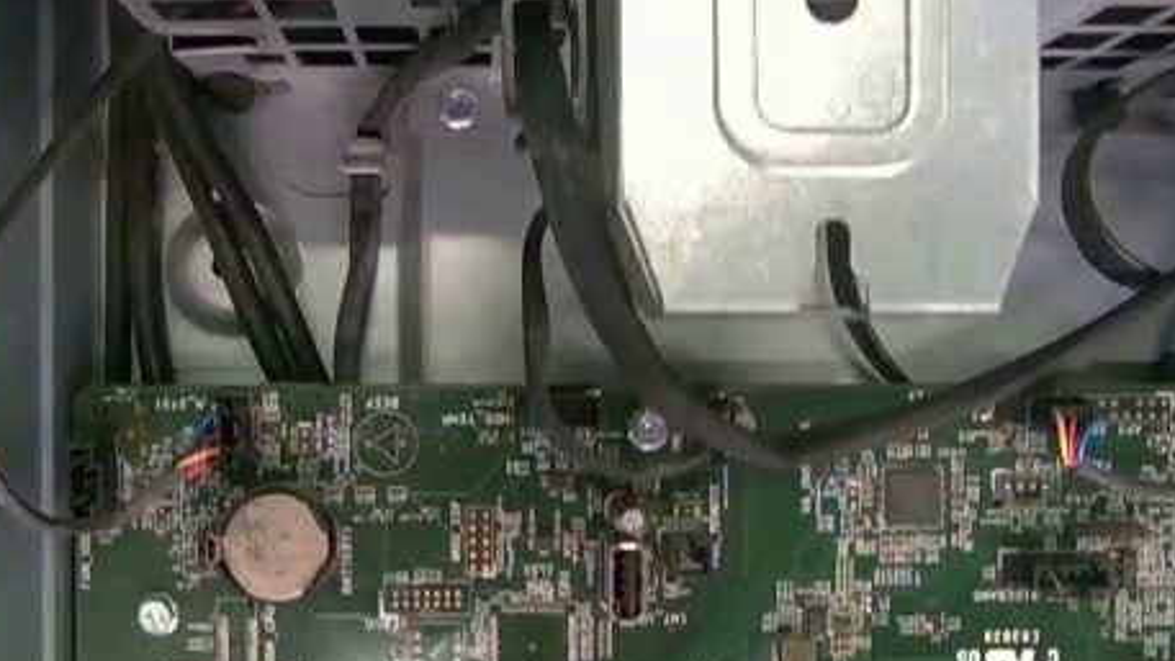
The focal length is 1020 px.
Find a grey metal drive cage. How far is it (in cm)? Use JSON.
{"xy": [824, 34], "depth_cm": 11.5}
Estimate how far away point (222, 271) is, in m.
0.21
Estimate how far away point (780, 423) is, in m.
0.20
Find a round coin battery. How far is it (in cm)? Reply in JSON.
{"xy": [276, 549], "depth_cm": 19.1}
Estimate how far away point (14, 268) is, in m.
0.18
